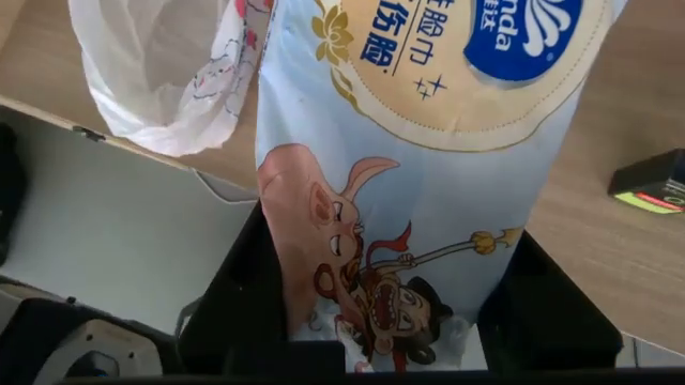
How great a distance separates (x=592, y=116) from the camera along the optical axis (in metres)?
0.437

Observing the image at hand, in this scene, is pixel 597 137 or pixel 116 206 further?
pixel 116 206

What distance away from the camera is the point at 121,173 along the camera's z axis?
1341 millimetres

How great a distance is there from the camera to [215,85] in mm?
459

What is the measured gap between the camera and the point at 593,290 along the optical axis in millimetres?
398

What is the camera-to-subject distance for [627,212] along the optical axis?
0.409 meters

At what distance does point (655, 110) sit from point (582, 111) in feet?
0.268

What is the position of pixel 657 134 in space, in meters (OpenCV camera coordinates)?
(0.381, -0.064, 0.421)

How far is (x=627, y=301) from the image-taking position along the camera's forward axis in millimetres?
391

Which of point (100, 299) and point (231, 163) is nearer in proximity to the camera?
point (231, 163)

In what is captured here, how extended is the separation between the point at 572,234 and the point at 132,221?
1385mm

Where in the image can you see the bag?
(161, 75)

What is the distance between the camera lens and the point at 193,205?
4.175 feet

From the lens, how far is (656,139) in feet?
1.378

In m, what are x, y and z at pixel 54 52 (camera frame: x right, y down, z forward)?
(-0.502, -0.234, 0.604)

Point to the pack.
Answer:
(428,160)

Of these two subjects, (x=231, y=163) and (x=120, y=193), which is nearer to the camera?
(x=231, y=163)

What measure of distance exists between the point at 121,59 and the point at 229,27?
0.479ft

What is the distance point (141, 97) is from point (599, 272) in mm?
601
